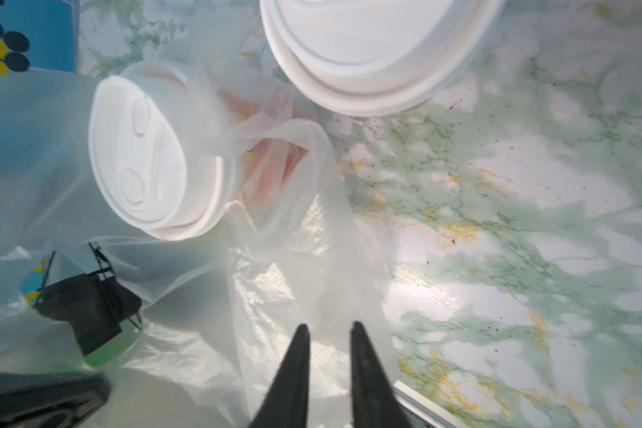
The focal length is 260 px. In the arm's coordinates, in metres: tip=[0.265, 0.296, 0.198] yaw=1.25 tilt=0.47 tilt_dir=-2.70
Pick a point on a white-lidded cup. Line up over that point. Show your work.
White-lidded cup: pixel (165, 185)
Where the gripper would land: (383, 221)
Offset right in the picture ~ -0.084 m
Offset up in the picture ~ 0.049 m
Picture right, in the arm's axes = (cos(yaw), sin(yaw)) = (cos(1.25), sin(1.25)) = (0.315, 0.949)
Picture up, in the arm's axes = (-sin(yaw), cos(yaw)) = (-0.949, 0.315)
Move = offset right * picture right + offset up * picture up = -0.084 * (0.315, 0.949) + 0.049 * (-0.949, 0.315) = (-0.073, -0.064) m
Goal = tip + move = (0.265, 0.296) + (-0.073, -0.064) = (0.192, 0.232) m
Distance to move = sqrt((-0.073)**2 + (-0.064)**2) = 0.097 m
Already lined up (within 0.02 m)? 0.097 >= 0.02, so no
